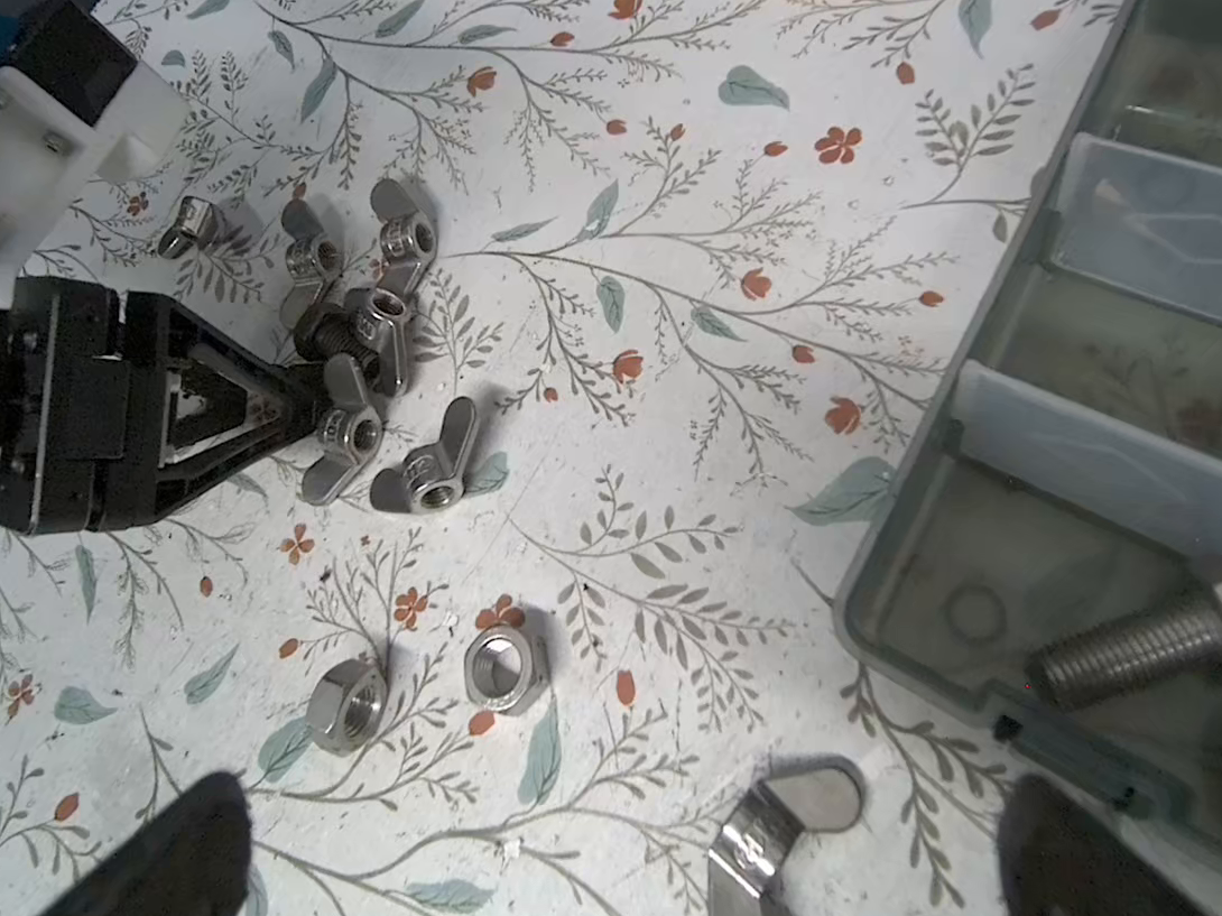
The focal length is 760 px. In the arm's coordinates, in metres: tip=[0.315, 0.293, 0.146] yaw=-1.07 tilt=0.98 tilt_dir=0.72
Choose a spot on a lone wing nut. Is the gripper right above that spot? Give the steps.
Lone wing nut: at (762, 848)
Spot straight below the gripper: (757, 805)
Offset right in the image ~ 0.001 m
Offset up in the image ~ -0.009 m
Image right, in the arm's axes = (cos(yaw), sin(yaw)) = (cos(-1.07), sin(-1.07)) = (0.480, -0.877)
Image up, in the arm's axes = (-sin(yaw), cos(yaw)) = (0.877, 0.480)
Move = offset right * image right + offset up * image up = 0.001 * (0.480, -0.877) + (-0.009) * (0.877, 0.480) = (-0.007, -0.005) m
New position = tip + move = (0.315, 0.293) + (-0.007, -0.005) = (0.308, 0.288) m
Distance to move = sqrt((-0.007)**2 + (-0.005)**2) = 0.009 m
Lined up (within 0.02 m)? 0.009 < 0.02, so yes
